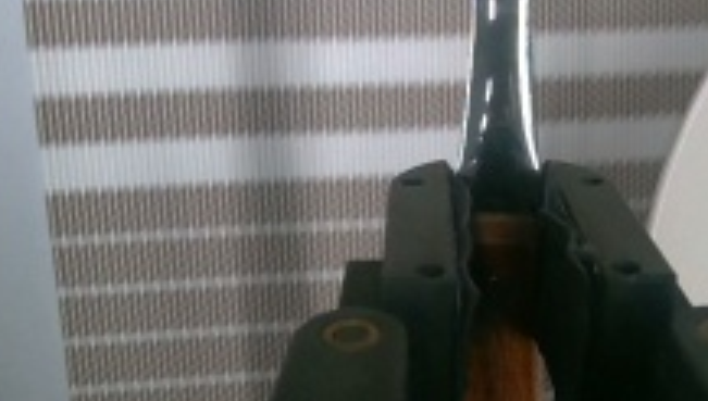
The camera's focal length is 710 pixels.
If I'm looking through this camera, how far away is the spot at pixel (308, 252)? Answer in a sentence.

The estimated depth of the spot at pixel (308, 252) from the camera is 18.3 cm.

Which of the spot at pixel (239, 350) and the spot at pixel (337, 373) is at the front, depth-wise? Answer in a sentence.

Between the spot at pixel (239, 350) and the spot at pixel (337, 373), the one closer to the camera is the spot at pixel (337, 373).

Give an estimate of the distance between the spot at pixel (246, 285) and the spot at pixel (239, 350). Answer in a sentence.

The Euclidean distance from the spot at pixel (246, 285) to the spot at pixel (239, 350) measures 1.8 cm.

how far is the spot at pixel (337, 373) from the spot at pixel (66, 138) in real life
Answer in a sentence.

The spot at pixel (66, 138) and the spot at pixel (337, 373) sit about 13.2 cm from each other.

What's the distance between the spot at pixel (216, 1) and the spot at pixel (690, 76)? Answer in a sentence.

As the crow flies, the spot at pixel (216, 1) to the spot at pixel (690, 76) is 12.2 cm.

